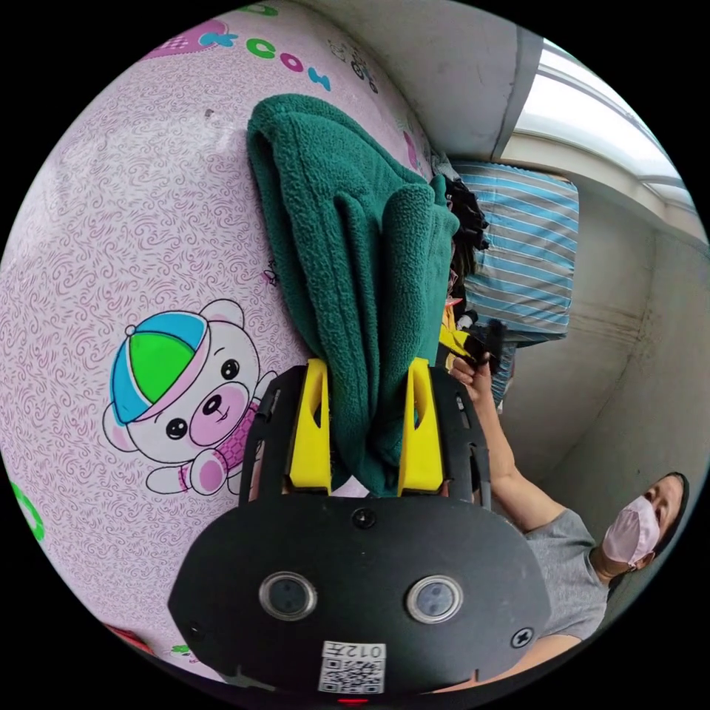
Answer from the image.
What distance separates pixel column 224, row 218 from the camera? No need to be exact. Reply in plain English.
It's 101 mm away.
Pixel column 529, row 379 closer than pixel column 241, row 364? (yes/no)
no
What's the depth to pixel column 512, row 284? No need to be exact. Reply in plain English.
I'd estimate 1244 mm.
